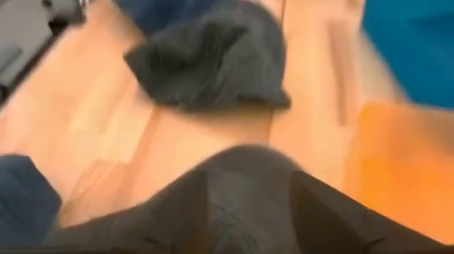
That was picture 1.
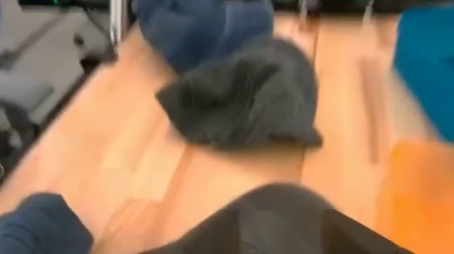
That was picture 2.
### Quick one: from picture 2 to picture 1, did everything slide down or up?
up

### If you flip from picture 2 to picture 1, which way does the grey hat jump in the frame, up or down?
up

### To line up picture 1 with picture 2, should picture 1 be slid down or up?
down

